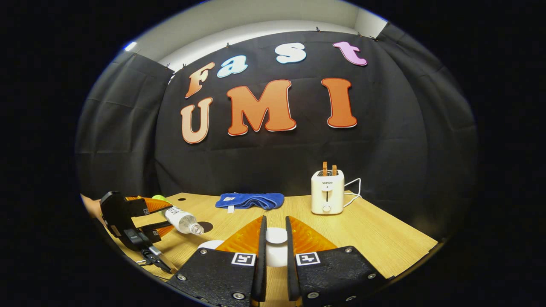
Operator: What distance separates the folded blue towel near column 250, row 201 from the camera? Roughly is fine.
Robot: Around 59 cm.
Operator: So how far away from us is the wooden tabletop near column 367, row 238 in this picture? Roughly is fine.
Robot: Around 23 cm.
Operator: please estimate depth for the cream toaster near column 327, row 192
Roughly is fine.
Robot: Around 41 cm.
Operator: As seen in the photo, which lies farther from the camera: the surface at column 360, row 225 or the surface at column 315, row 131?
Robot: The surface at column 315, row 131.
Operator: camera distance: the surface at column 258, row 67 less than the surface at column 332, row 119? Reply YES or NO.
Robot: NO.
Operator: Can you tell if the surface at column 316, row 146 is closer to the camera than the surface at column 332, row 224? Reply YES or NO.
Robot: NO.
